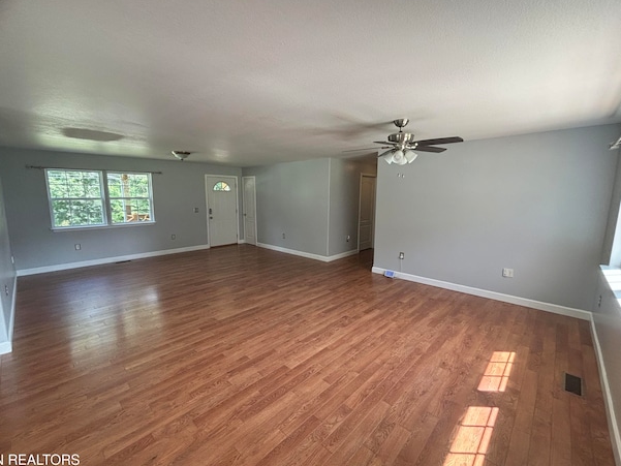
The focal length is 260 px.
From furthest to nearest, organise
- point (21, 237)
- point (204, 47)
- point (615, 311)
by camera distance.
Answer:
point (21, 237) → point (615, 311) → point (204, 47)

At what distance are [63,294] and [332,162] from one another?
17.4 ft

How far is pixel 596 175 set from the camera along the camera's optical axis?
3131mm

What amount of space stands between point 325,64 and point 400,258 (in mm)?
3855

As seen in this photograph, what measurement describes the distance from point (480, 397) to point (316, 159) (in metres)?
5.01

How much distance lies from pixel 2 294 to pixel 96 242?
339 centimetres

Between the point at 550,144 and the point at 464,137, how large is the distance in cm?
96

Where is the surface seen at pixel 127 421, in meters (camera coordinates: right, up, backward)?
(-1.26, -1.30, -1.76)

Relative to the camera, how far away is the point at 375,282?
4.65 meters

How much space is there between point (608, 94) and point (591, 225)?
5.91 feet

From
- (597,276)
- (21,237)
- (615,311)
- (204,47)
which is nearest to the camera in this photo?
(204,47)

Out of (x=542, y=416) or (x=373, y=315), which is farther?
(x=373, y=315)

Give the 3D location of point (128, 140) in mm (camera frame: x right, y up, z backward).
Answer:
(-2743, 1401, -3873)

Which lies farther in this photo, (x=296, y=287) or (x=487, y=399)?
(x=296, y=287)

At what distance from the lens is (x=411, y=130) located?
3.29 meters

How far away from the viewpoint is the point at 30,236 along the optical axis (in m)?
4.87

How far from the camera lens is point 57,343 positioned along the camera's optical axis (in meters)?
2.66

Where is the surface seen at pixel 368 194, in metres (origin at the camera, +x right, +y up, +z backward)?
(1.55, 1.03, -7.04)

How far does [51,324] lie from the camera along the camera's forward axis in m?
3.03

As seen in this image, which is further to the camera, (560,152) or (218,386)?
(560,152)

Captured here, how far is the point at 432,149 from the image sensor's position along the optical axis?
293cm

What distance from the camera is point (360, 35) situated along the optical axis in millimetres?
1355

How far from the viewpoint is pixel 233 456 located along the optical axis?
5.03ft
